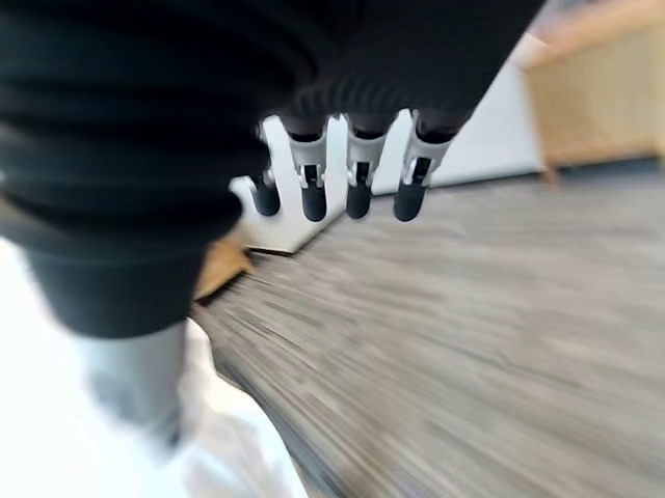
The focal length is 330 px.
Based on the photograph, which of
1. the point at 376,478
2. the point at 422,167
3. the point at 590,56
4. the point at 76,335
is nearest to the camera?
the point at 76,335

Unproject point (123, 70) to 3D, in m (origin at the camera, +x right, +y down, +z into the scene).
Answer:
(-0.026, -0.026, 0.043)

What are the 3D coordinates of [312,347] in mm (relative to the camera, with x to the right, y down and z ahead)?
(-15, 266, 1060)

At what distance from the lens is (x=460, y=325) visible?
0.843 m

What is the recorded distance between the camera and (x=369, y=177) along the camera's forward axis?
16.9 centimetres

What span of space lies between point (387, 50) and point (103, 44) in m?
0.048

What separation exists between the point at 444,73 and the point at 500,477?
2.218ft

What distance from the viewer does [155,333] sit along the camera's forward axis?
0.074 metres

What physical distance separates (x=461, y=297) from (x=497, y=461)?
0.446 metres

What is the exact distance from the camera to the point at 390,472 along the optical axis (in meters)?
0.630

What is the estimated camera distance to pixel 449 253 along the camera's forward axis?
1.102 m

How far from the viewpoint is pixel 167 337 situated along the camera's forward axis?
0.253 feet

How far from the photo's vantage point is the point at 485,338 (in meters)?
0.780

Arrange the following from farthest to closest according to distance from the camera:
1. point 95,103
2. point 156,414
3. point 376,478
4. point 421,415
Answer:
point 421,415, point 376,478, point 156,414, point 95,103

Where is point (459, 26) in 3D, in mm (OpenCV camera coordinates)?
(26, -44, 60)

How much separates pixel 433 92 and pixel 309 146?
0.072 m

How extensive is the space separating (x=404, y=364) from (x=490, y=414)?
227 millimetres

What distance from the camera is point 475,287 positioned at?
0.928m

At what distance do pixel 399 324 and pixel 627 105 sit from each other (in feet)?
2.932

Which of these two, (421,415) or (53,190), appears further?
(421,415)

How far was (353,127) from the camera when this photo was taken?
0.138 m

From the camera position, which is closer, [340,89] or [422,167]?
[340,89]

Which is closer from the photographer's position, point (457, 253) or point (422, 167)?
point (422, 167)
